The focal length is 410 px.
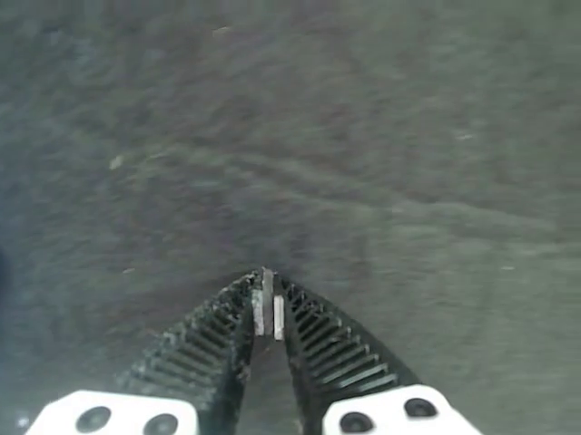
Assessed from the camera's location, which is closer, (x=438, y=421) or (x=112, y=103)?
(x=438, y=421)

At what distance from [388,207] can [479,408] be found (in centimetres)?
8.0

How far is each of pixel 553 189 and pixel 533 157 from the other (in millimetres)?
12

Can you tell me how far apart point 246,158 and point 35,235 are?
0.073 meters

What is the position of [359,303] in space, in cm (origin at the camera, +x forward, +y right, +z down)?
(13.4, 2.4, 3.0)

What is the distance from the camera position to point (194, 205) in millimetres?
127

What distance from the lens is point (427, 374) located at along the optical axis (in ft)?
0.459

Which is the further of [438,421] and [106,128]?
[106,128]

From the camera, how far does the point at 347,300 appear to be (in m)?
0.134

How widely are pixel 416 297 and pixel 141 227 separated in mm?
90

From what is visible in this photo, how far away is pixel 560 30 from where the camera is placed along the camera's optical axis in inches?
4.22

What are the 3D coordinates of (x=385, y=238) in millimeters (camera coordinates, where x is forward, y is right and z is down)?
(127, 30, 9)

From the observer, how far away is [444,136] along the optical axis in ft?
0.383

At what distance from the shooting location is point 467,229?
4.89 inches

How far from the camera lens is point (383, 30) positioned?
0.360 feet

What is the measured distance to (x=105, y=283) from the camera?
0.449 ft

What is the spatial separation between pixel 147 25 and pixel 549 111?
0.368ft

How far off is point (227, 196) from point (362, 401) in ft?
0.232

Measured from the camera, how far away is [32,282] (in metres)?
0.138

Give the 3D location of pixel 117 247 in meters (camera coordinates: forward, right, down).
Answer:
(0.133, -0.054, 0.012)
